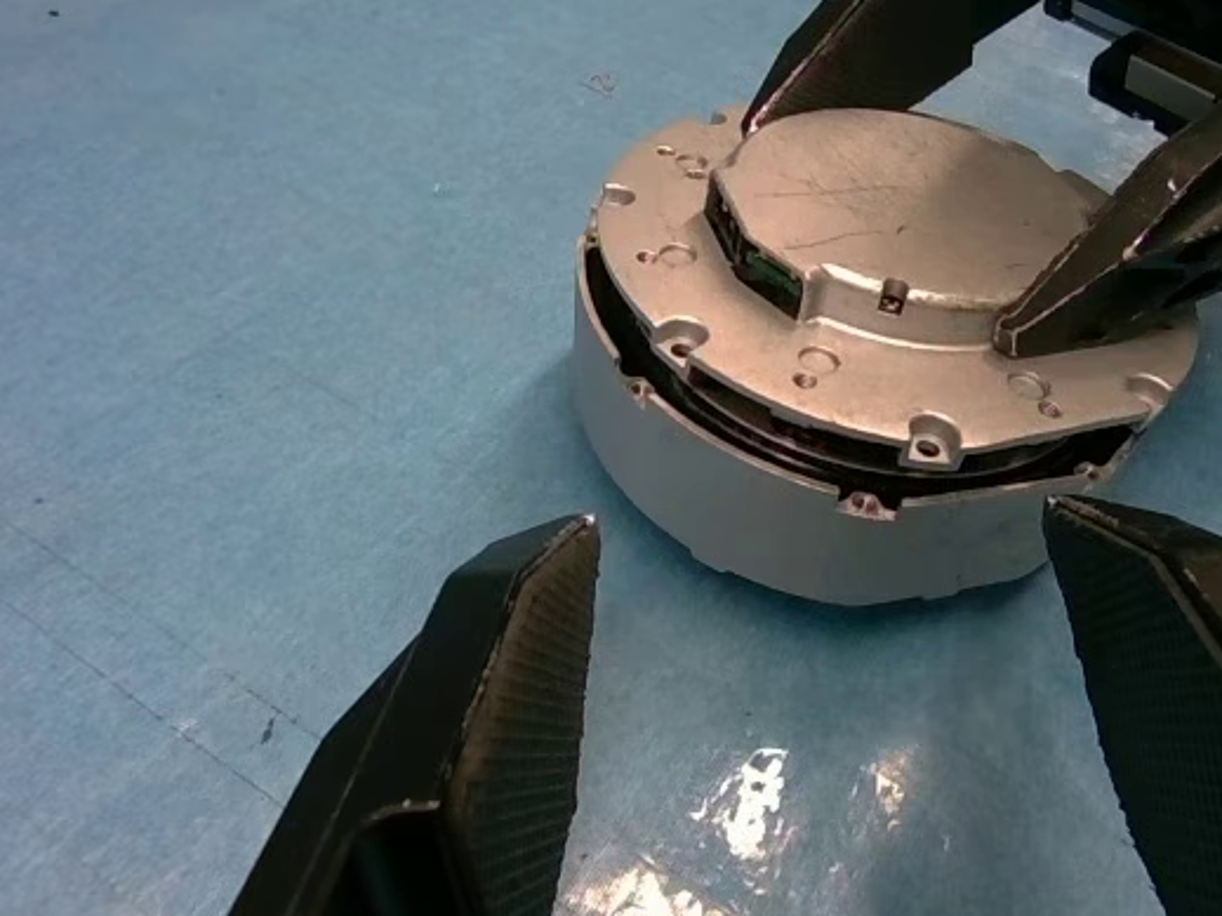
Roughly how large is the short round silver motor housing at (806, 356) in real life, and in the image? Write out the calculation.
Physical size ~ 8.5 cm
Endpoints: (575, 353), (1189, 362)
Apparent size = sqrt((1189 - 575)**2 + (362 - 353)**2) = 614 px
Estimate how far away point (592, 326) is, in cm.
12.8
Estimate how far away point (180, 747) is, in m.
0.112
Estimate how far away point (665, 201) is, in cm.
13.9
